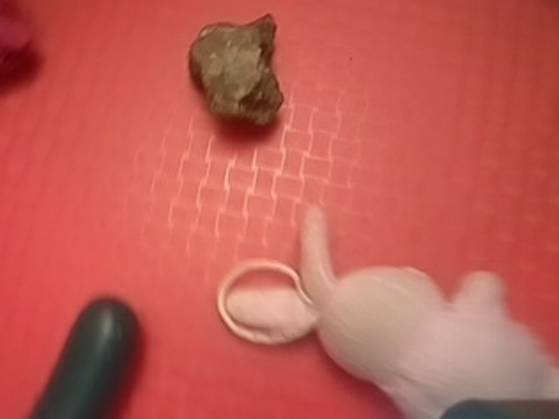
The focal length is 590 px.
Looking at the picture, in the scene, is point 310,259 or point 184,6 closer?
point 310,259

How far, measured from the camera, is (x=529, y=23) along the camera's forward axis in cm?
22.6

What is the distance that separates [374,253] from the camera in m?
0.21

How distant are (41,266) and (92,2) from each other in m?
0.10

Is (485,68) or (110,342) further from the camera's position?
(485,68)

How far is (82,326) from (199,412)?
0.165 ft

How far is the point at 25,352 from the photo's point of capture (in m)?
0.19

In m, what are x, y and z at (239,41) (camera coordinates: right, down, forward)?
(-0.012, -0.053, 0.188)

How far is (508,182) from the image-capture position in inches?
8.42

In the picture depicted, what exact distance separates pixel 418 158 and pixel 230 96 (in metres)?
0.07

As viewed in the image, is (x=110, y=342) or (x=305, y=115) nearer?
(x=110, y=342)

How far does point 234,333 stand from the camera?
0.639 ft

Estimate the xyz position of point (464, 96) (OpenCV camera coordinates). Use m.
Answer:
(0.066, -0.040, 0.220)

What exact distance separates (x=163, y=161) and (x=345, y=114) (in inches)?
2.66

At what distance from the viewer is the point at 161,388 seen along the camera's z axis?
0.633 ft

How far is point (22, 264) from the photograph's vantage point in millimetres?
199

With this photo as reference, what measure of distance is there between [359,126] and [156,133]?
0.07 m

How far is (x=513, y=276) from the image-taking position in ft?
0.68

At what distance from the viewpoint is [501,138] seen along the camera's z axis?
0.22 meters

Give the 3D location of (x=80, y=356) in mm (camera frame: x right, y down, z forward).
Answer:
(-60, 45, 172)

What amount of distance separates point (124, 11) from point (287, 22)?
62mm
